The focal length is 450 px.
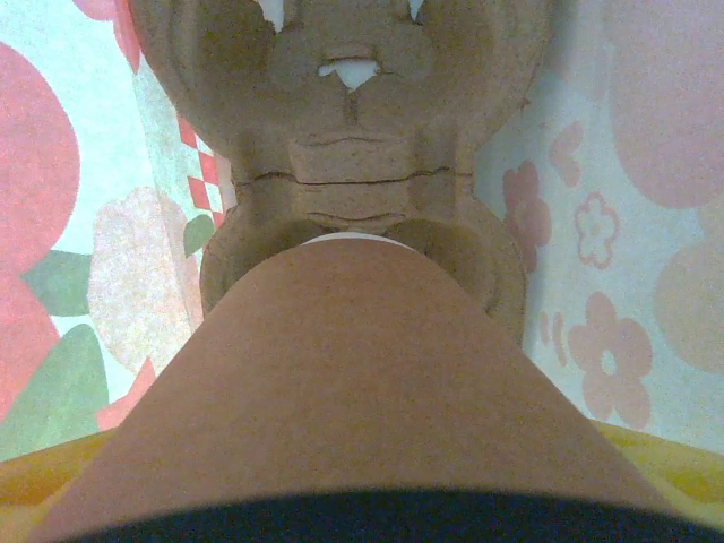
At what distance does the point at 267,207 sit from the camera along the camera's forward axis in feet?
0.371

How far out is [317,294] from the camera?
0.077 meters

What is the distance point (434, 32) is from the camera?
0.107 metres

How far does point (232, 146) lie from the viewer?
10.8cm

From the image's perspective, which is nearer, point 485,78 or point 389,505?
point 389,505

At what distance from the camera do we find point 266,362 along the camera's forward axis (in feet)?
0.203

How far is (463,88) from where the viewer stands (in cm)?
10.7

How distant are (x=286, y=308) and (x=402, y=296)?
2.0 cm

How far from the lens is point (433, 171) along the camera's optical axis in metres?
0.113

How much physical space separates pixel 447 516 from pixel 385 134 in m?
0.084

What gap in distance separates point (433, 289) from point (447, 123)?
4.7 cm

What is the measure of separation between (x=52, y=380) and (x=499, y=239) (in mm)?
137

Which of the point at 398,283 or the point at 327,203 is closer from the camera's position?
the point at 398,283

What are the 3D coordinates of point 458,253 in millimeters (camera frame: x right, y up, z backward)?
(28, 5, -123)

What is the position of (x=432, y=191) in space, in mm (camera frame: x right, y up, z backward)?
(19, 21, -114)

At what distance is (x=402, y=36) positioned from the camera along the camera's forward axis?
0.108 m

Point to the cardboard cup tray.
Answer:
(351, 101)

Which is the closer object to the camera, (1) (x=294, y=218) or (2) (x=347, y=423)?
(2) (x=347, y=423)
